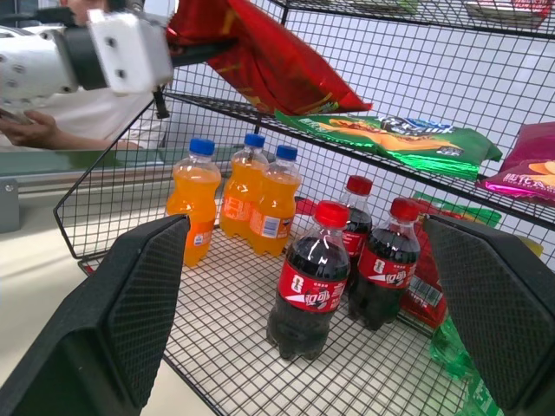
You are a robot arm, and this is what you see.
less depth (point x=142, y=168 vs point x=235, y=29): Point x=235, y=29
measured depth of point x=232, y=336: 13.7 inches
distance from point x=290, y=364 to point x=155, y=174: 14.3 inches
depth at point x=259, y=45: 8.7 inches
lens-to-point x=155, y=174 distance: 21.7 inches
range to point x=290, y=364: 13.1 inches
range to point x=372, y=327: 16.0 inches
